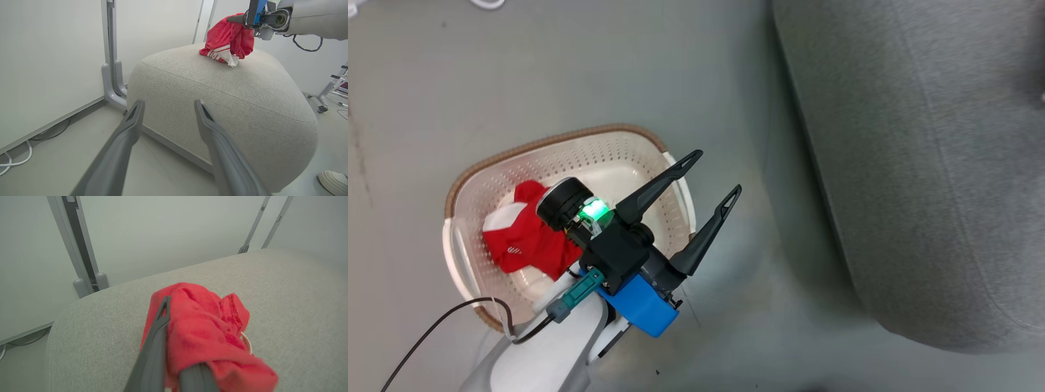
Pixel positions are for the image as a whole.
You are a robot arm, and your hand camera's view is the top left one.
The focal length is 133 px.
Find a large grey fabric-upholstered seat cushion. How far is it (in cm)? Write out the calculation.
Pixel: (217, 89)
Edges: (130, 77), (317, 138)
Size in the image = √((317 - 130)² + (138 - 77)²) = 197 px
Actual size ≈ 52.1 cm
Distance from the camera = focal length × actual size / size in the image = 133 × 52.1 / 197 = 35.2 cm
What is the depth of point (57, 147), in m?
0.48
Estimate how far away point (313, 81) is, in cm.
115.1
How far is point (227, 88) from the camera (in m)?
0.33
